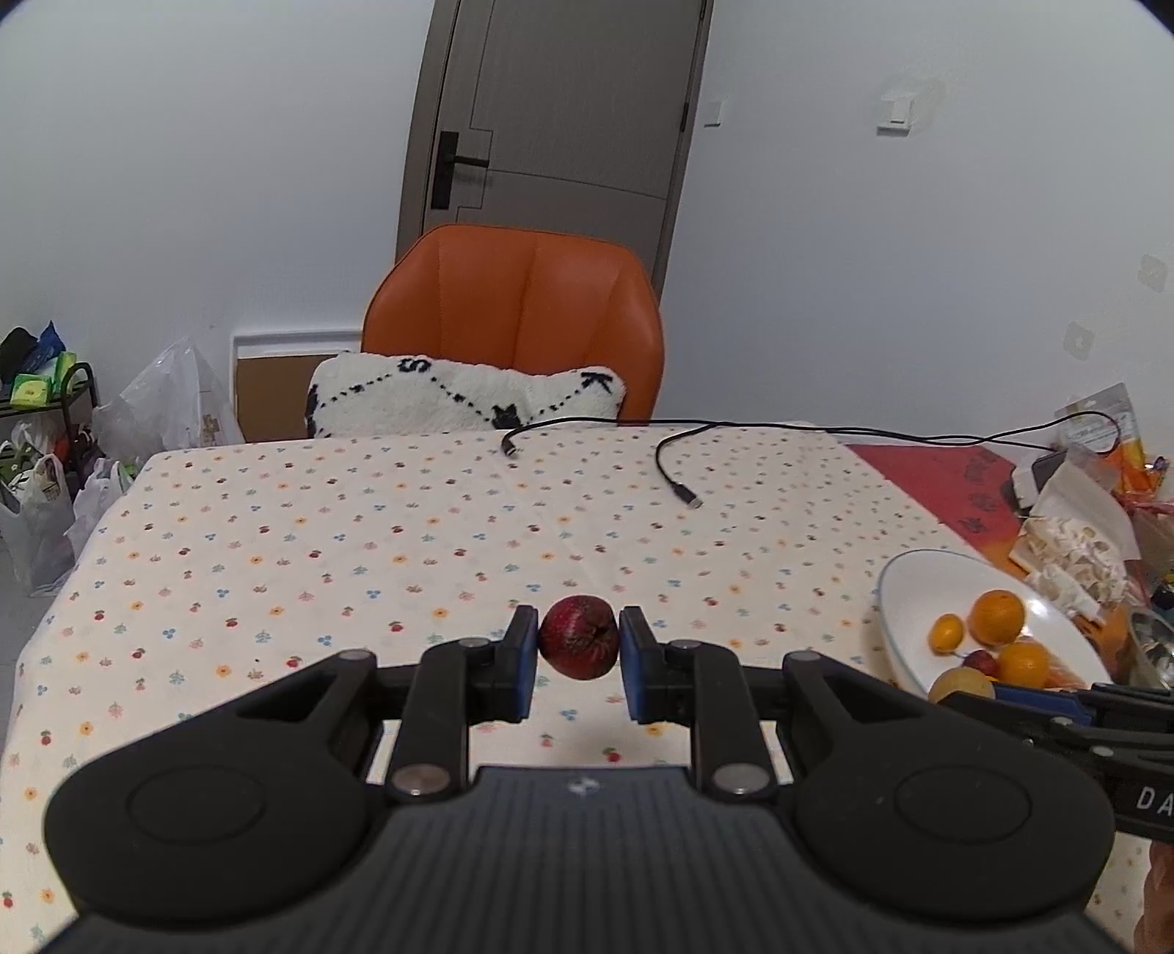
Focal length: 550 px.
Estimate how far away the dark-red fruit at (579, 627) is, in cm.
14.9
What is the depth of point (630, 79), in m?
1.354
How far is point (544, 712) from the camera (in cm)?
23.0
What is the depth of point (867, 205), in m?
0.979
